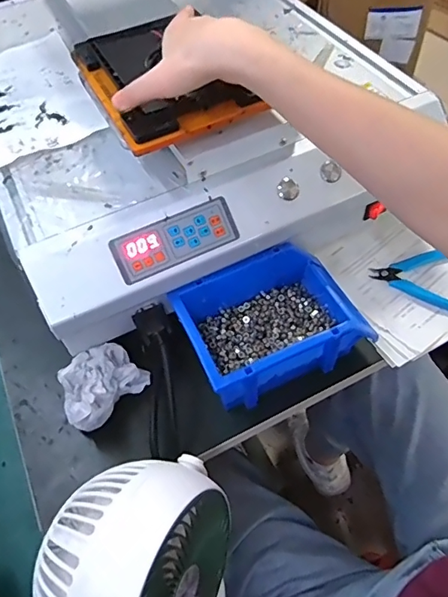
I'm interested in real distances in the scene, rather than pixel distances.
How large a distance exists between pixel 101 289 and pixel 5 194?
14.5 cm

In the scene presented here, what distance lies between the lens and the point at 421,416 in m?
0.59

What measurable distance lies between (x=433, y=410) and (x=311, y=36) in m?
0.50

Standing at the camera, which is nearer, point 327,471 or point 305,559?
point 305,559

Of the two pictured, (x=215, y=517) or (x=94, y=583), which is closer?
(x=94, y=583)

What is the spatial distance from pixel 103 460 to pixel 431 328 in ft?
1.22

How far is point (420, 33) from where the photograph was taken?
1.06 m

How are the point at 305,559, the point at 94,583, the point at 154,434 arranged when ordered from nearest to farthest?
the point at 94,583 → the point at 154,434 → the point at 305,559

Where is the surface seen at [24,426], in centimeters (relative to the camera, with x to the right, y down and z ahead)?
(-20.5, 13.2, 49.0)

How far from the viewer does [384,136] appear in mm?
326

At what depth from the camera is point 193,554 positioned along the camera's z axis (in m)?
0.36

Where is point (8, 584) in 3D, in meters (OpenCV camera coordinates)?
(-0.183, 0.243, 0.404)

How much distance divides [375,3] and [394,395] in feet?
2.83

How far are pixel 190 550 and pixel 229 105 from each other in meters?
0.37

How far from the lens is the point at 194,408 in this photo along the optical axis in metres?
0.47

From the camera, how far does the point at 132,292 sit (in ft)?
1.43

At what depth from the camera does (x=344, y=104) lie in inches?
12.90

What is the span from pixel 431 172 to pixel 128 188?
26.5cm

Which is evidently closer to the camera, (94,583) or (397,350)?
(94,583)

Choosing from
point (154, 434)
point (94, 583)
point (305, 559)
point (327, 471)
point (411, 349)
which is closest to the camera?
point (94, 583)

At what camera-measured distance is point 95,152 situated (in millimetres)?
495

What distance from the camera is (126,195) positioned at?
0.45 meters

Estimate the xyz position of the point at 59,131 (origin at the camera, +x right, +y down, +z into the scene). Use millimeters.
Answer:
(-178, -181, 515)
